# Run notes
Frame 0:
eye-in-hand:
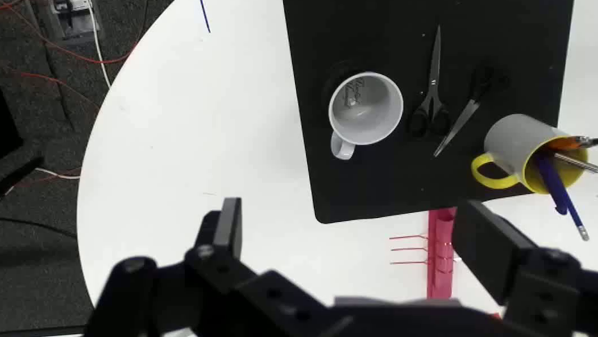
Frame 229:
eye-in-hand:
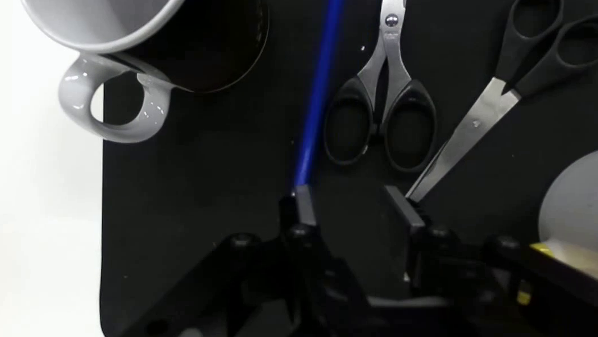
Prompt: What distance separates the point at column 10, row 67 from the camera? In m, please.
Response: 0.276

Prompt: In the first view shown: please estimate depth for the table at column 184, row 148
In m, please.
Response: 0.581

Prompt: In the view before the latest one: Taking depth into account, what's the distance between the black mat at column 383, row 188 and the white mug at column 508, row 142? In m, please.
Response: 0.181

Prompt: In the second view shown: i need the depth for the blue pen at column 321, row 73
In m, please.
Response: 0.228

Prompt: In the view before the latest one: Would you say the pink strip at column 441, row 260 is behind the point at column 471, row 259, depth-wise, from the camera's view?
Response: Yes.

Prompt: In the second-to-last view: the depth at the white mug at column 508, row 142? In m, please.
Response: 0.550

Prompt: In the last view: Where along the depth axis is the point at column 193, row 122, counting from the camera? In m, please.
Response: 0.245

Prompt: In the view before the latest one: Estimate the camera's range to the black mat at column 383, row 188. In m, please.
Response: 0.626

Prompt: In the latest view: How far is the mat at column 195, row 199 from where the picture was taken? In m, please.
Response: 0.246

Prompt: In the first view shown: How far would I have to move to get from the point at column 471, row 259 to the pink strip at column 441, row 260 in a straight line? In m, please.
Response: 0.556

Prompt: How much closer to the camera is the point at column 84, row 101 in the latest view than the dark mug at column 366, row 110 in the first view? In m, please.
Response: 0.389

